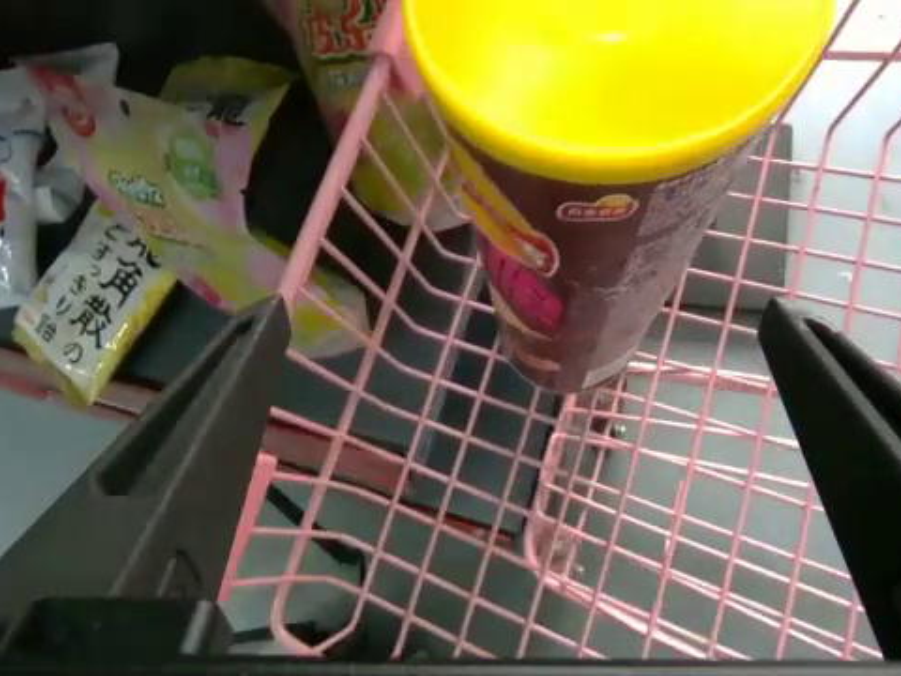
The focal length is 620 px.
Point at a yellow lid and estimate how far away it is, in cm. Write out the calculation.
Position in the image: (603, 91)
Edge pixels: (430, 92), (793, 92)
Apparent span = 793 - 430 = 363 px
Real span ≈ 5.7 cm
Distance = focal length * real span / apparent span = 620 * 5.7 / 363 = 9.7 cm
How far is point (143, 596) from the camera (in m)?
0.07
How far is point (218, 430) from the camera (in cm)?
9.1
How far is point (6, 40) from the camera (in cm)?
60.4
